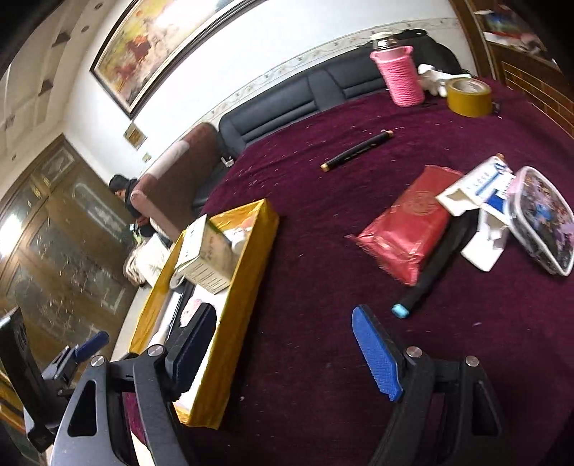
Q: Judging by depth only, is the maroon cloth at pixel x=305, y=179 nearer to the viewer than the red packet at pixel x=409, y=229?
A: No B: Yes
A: A
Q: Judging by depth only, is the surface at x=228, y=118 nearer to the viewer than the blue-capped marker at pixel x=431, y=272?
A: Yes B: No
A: B
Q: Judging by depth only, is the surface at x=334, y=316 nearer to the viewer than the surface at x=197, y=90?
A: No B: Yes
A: B
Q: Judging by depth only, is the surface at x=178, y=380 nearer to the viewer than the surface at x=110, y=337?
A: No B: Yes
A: B
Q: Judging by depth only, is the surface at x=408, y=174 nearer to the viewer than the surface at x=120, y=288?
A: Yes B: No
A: A
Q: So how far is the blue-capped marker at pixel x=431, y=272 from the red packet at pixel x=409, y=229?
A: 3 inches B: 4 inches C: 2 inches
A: C
